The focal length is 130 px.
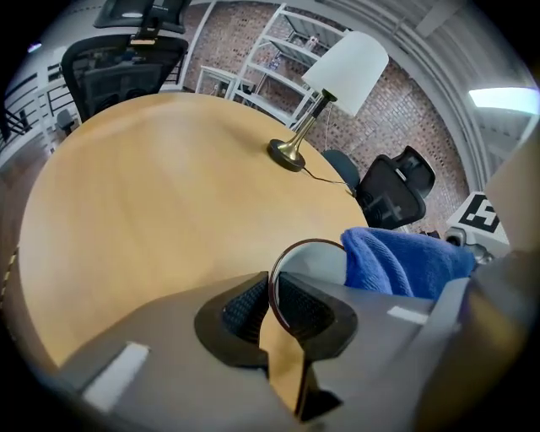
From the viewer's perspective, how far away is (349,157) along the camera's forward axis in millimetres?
1819

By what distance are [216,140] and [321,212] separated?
312 millimetres

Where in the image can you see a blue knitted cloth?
[404,261]

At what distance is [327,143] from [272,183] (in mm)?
2104

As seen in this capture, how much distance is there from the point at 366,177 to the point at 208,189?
1057 millimetres

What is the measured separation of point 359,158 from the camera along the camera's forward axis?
175.9cm

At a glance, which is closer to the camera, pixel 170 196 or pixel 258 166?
pixel 170 196

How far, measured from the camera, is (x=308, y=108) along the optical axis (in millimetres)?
1568

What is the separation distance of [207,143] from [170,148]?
0.080 metres

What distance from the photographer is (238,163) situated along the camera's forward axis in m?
0.256

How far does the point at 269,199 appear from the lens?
0.242m

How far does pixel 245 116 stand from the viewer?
1.437 ft

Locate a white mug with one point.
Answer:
[314, 262]

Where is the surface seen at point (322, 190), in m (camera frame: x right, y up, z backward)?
(0.162, 0.070, -0.387)

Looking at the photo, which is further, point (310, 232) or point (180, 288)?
point (310, 232)

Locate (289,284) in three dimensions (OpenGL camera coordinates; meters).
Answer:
(0.013, -0.053, -0.086)

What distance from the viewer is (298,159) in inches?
14.23

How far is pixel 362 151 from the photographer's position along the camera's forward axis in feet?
5.503

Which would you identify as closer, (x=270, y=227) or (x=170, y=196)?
(x=170, y=196)
